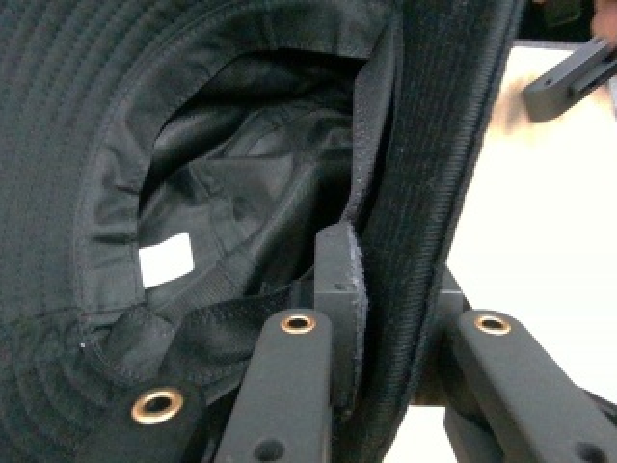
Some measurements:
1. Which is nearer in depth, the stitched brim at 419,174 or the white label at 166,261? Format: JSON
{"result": "stitched brim"}
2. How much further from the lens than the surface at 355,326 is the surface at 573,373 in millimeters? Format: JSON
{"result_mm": 99}
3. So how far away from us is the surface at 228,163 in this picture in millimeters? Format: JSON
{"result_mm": 250}
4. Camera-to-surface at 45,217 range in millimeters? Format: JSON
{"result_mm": 218}
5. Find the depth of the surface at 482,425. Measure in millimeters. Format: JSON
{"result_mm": 66}
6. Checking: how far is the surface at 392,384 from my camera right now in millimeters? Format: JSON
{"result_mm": 77}
